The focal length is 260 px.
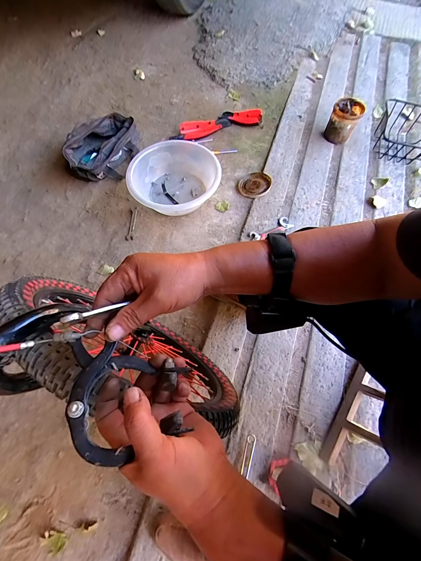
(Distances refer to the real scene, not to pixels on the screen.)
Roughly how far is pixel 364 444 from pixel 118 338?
71.5 centimetres

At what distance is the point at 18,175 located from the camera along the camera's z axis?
106.1 centimetres

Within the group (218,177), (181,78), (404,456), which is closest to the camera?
(404,456)

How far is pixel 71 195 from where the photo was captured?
1.037m

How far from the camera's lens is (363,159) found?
40.66 inches

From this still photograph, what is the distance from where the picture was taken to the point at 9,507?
0.633 m

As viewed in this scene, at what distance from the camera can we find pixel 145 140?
1.184m

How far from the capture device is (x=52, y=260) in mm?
910

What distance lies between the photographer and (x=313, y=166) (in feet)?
3.380

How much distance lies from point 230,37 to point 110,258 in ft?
4.690

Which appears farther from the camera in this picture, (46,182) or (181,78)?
(181,78)

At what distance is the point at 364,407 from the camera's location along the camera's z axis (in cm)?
72.4

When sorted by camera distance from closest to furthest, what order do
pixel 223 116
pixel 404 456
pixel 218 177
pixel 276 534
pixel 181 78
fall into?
pixel 276 534 < pixel 404 456 < pixel 218 177 < pixel 223 116 < pixel 181 78

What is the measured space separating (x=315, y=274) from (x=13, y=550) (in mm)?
902

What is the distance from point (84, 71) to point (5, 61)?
407 millimetres

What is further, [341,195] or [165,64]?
[165,64]

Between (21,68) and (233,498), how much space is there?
79.76 inches

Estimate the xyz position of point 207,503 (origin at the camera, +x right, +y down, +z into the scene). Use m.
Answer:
(-0.002, 0.180, 0.210)

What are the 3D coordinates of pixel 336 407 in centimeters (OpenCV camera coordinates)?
(34.7, 34.9, 71.3)

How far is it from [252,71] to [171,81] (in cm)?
42.5

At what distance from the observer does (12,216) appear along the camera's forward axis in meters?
0.983

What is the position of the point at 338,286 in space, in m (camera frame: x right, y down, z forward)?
(0.143, 0.007, 0.290)

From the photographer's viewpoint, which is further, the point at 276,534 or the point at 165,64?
the point at 165,64
